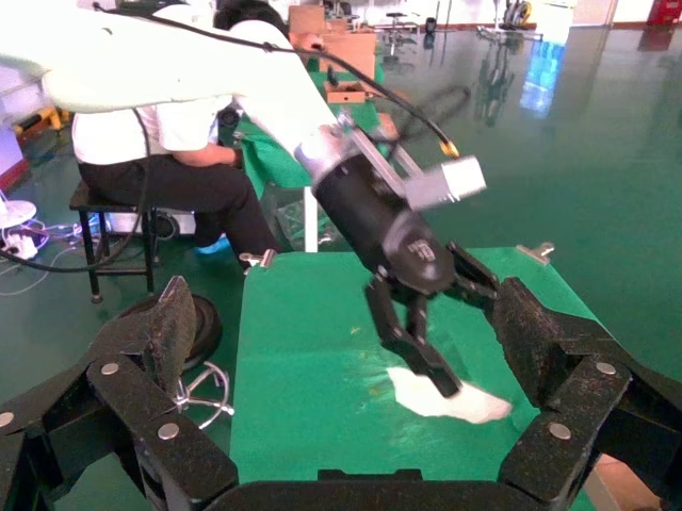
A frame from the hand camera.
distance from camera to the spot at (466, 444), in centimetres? Approx. 58.5 cm
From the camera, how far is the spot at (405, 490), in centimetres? Approx. 6.8 cm
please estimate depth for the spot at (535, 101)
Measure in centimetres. Approx. 426.0 cm
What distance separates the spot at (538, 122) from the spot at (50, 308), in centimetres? Approx. 366.2 cm
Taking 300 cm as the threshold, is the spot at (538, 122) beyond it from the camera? Yes
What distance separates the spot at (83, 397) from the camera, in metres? Approx. 0.095 m
